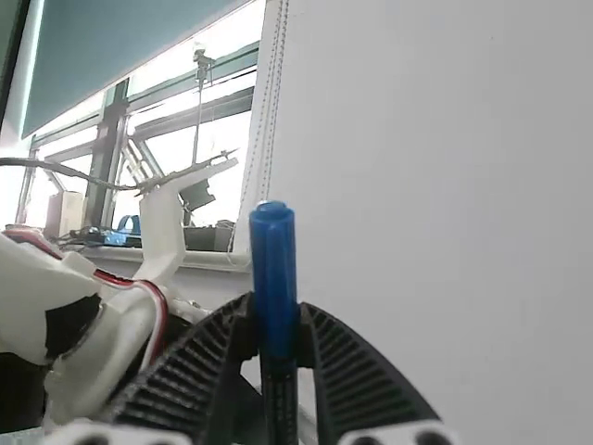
Question: What's the camera's distance to pixel (25, 35)?
(A) 341cm (B) 207cm (C) 125cm
Answer: (B) 207cm

Question: What's the camera's distance to pixel (422, 189)?
(A) 5cm (B) 11cm (C) 24cm (D) 53cm
Answer: (D) 53cm

Question: What's the camera's distance to the blue pen located at (274, 246)?
(A) 11cm (B) 25cm
Answer: (A) 11cm

